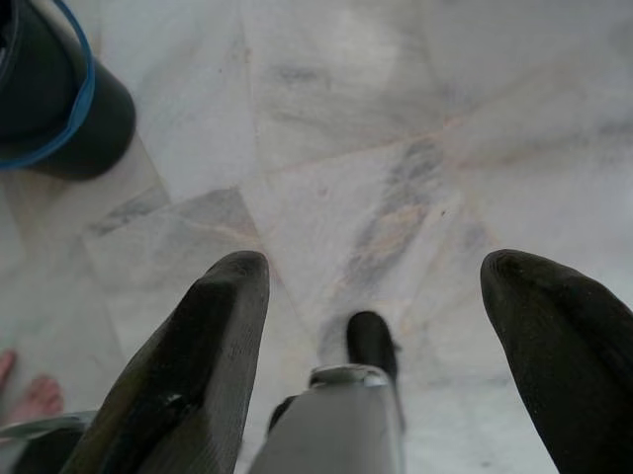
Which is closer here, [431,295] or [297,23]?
[431,295]

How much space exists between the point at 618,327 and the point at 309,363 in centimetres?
62.6

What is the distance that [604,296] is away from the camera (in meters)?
0.069

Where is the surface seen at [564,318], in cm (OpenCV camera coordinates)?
(4.2, 1.4, 6.7)

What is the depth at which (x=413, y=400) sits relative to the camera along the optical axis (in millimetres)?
610

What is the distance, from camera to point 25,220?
85.6 cm

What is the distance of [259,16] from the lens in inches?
30.80

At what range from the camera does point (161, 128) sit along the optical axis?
0.792 metres

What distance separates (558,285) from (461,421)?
0.610m

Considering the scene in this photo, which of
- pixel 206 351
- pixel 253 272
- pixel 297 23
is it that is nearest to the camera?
pixel 206 351

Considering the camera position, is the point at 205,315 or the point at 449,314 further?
the point at 449,314

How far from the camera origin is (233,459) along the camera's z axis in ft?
0.251

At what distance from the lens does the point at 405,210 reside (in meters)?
0.658

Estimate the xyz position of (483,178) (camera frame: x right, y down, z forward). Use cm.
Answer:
(26.8, -9.1, 64.3)

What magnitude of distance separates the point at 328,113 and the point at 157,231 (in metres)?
0.388

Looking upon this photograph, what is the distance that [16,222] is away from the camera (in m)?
0.860

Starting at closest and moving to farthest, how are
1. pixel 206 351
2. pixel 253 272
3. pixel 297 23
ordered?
pixel 206 351 → pixel 253 272 → pixel 297 23

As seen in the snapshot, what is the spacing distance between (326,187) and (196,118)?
0.980ft

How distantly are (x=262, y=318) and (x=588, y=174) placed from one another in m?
0.689

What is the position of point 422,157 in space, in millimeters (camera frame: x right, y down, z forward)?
(178, -129, 668)

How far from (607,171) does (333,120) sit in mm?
441

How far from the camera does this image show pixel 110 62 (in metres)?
0.845

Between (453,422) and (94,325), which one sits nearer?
(453,422)
